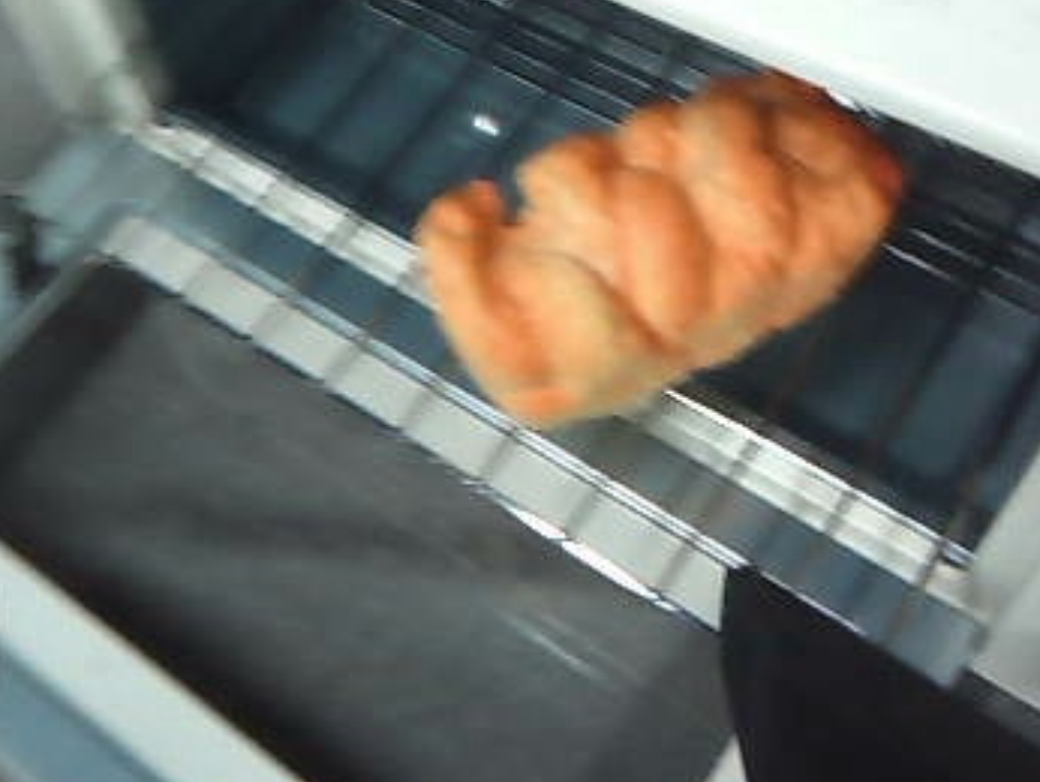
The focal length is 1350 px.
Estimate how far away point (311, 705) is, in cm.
36.8
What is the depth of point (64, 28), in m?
0.40
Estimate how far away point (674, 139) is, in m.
0.30
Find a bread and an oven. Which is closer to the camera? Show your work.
Bread: pixel (674, 236), depth ≈ 28.9 cm
Oven: pixel (362, 684), depth ≈ 37.0 cm
Compare the depths: 28.9 < 37.0
Answer: bread
